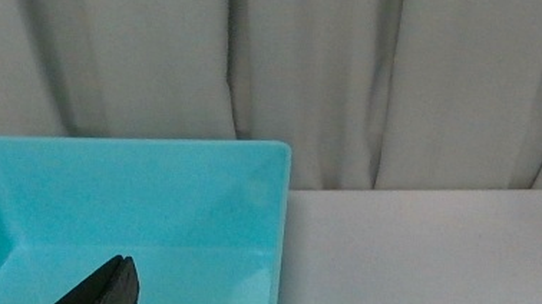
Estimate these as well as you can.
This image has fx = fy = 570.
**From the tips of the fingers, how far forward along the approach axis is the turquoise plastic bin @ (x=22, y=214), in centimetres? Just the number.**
29.1

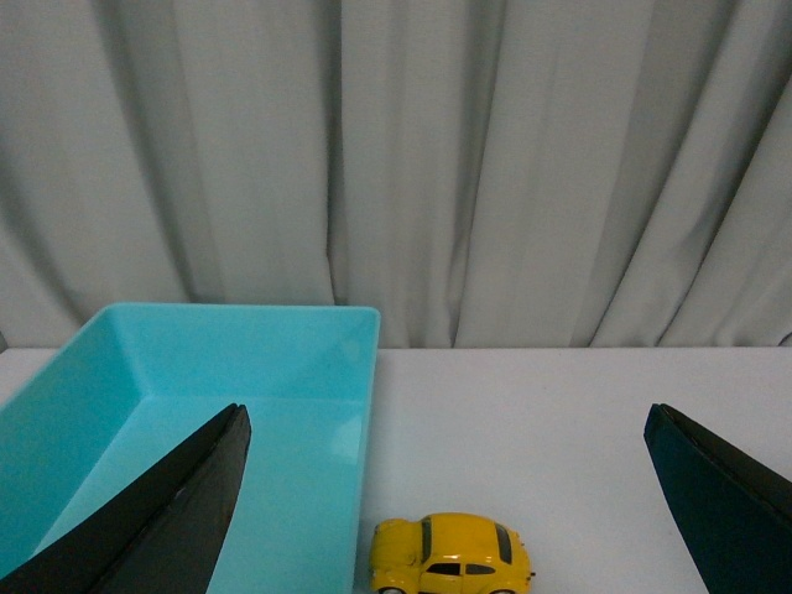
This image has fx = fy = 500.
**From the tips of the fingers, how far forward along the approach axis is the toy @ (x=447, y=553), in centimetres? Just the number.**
10.1

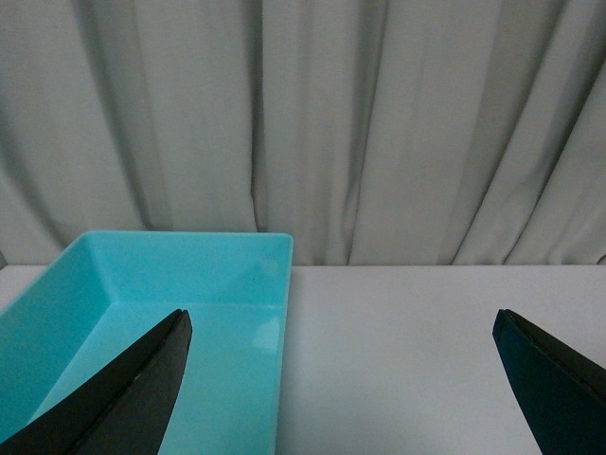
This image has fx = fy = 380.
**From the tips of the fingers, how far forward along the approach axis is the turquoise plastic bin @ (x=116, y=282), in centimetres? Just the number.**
29.1

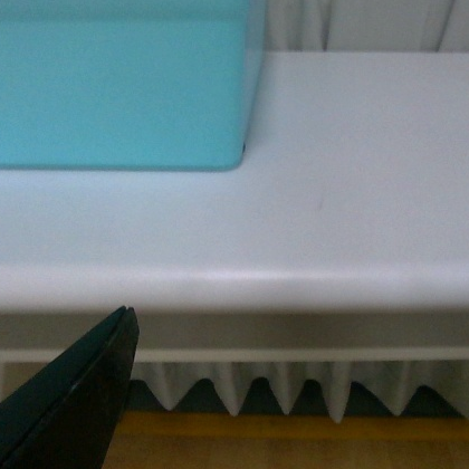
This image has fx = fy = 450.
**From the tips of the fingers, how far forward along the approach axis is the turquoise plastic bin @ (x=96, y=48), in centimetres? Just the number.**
19.4

